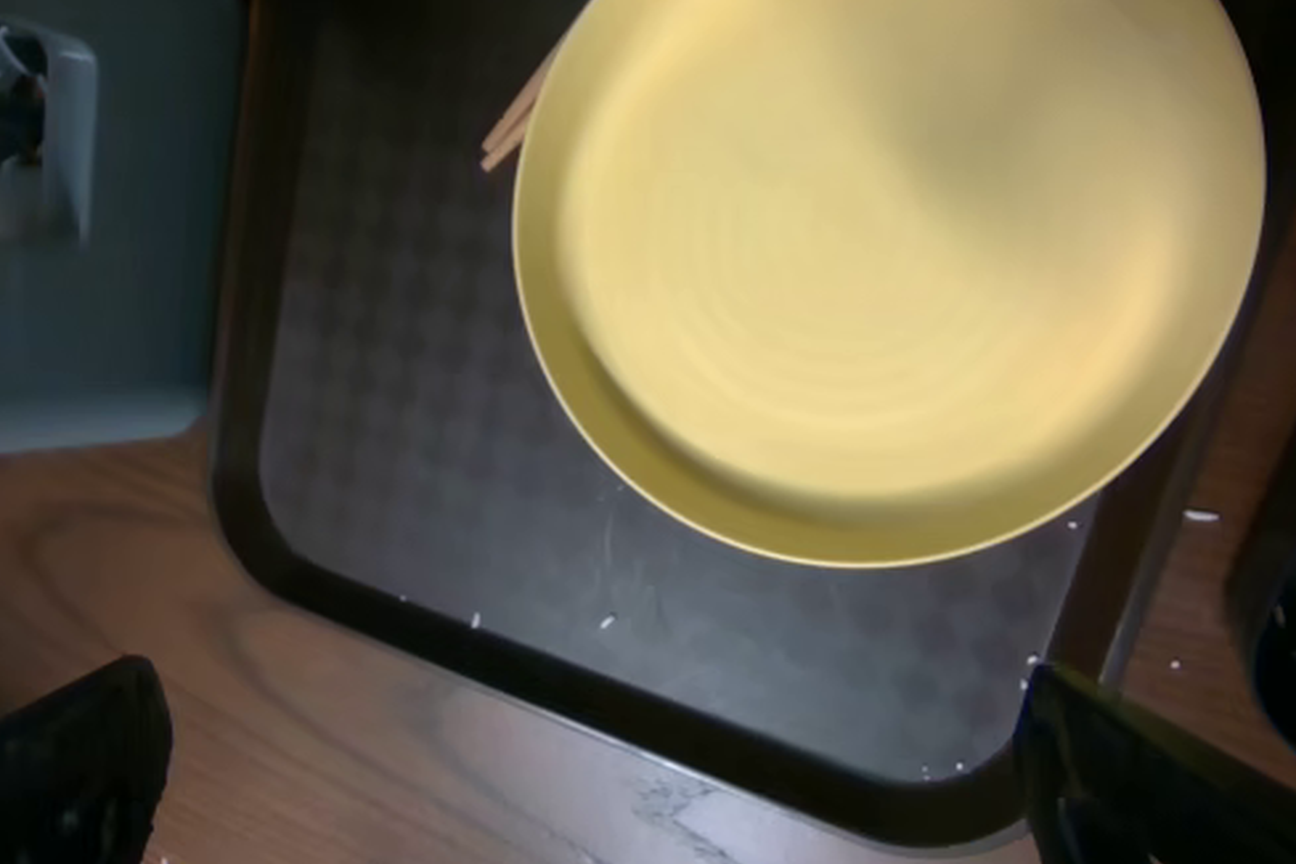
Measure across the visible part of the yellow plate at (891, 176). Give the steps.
True size ≈ 18.4 cm
Opposite edges: (518, 258), (1252, 258)
Apparent size = 1252 - 518 = 734 px
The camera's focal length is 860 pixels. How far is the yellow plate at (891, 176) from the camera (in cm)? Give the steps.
Depth = focal length × true size / apparent size = 860 × 18.4 / 734 = 21.6 cm
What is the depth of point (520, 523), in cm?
29.0
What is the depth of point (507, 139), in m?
0.27
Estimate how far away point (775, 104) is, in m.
0.24
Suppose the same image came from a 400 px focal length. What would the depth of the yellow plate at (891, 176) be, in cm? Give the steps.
Depth = focal length × true size / apparent size = 400 × 18.4 / 734 = 10.0 cm
